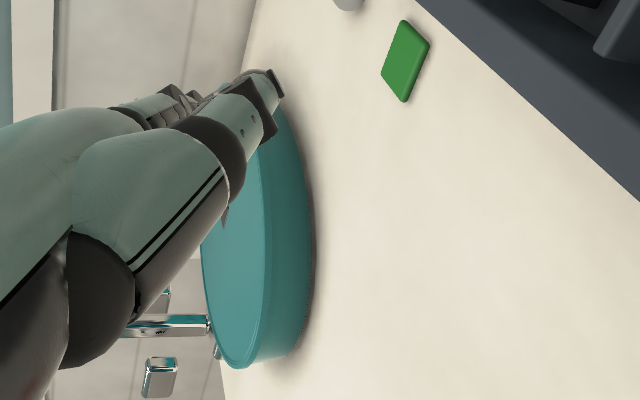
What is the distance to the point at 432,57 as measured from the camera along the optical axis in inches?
17.72

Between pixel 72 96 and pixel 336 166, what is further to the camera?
pixel 72 96

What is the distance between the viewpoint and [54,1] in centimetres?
89.8

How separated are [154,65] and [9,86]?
0.802 feet

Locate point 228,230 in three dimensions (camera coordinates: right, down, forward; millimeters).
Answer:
(-128, 43, 787)

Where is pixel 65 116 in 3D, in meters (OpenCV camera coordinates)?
(-0.050, -0.016, 0.110)

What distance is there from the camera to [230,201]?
4.96 inches

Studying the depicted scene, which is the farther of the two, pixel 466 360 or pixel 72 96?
pixel 72 96

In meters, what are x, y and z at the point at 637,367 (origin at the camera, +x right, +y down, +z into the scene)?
(0.151, 0.080, 0.267)

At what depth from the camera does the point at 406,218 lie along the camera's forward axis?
0.47m

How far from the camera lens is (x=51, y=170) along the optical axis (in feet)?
0.29

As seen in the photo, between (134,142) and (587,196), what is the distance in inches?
10.43

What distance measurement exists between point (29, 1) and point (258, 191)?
53.5 centimetres

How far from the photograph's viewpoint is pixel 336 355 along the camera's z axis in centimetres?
57.9

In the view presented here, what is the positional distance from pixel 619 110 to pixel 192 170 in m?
0.15

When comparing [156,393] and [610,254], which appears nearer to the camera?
[610,254]

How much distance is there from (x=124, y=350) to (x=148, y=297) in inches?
58.61

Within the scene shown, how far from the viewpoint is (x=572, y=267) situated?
307 mm

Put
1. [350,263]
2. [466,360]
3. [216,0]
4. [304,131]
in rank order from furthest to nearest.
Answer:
[216,0]
[304,131]
[350,263]
[466,360]

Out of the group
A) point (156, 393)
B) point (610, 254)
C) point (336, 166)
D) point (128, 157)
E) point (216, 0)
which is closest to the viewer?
point (128, 157)

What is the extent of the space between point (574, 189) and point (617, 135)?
0.13 metres

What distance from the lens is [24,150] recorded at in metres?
0.09

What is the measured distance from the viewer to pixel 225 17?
0.99 m
